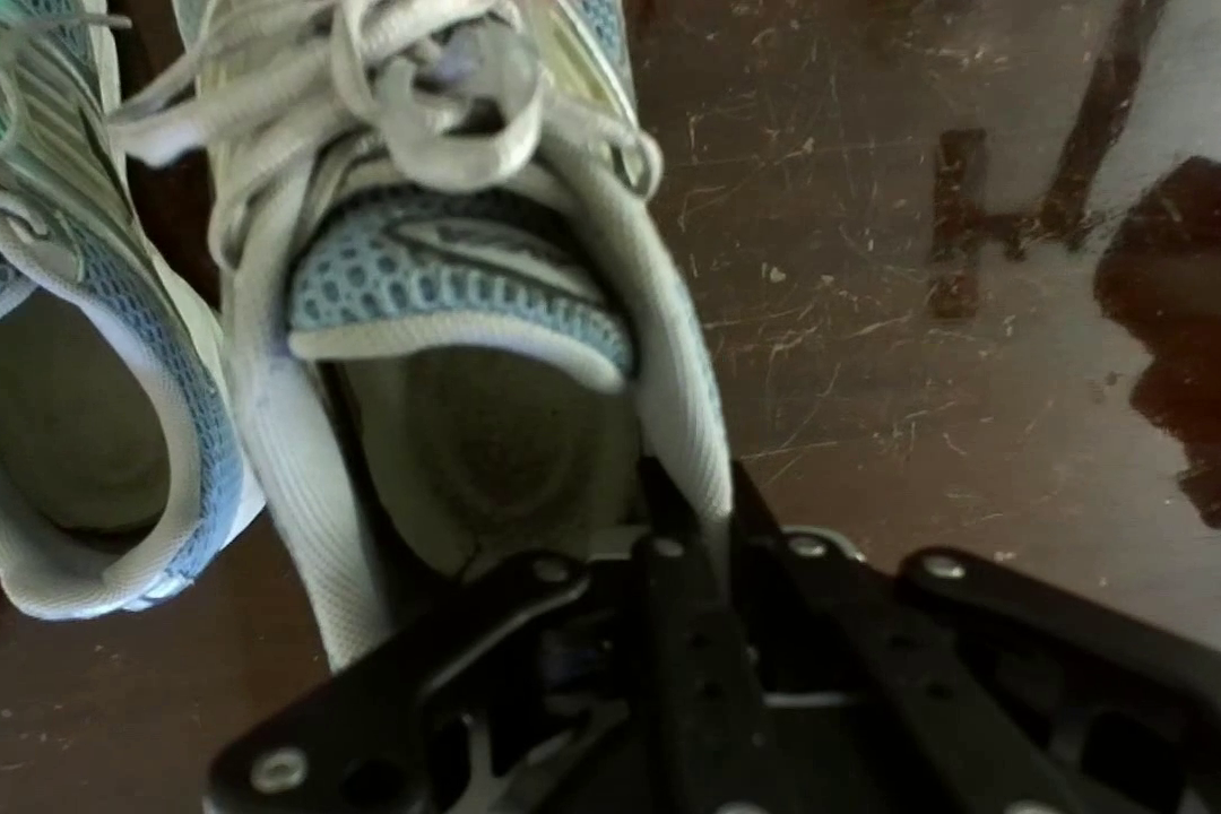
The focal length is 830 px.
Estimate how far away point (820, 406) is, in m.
0.362
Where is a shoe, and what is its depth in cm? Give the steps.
Position in the image: (438, 250)
Endpoints: (228, 343), (648, 215)
Size in pixels = √((648 − 228)² + (343 − 215)²) = 439 px
Actual size ≈ 6.6 cm
Depth = focal length × actual size ÷ size in pixels = 830 × 6.6 ÷ 439 = 12.5 cm
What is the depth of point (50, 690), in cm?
33.9
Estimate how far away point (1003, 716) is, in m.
0.082
